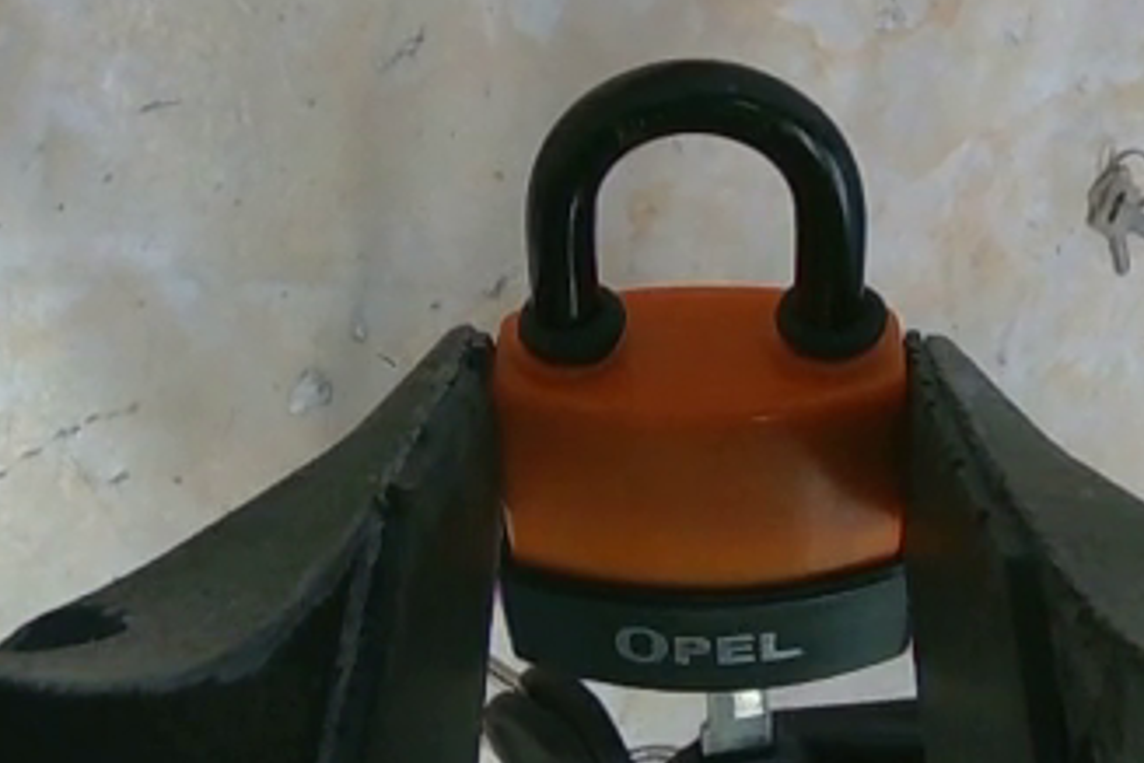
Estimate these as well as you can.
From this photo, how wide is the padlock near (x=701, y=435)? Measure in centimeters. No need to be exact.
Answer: 4 cm
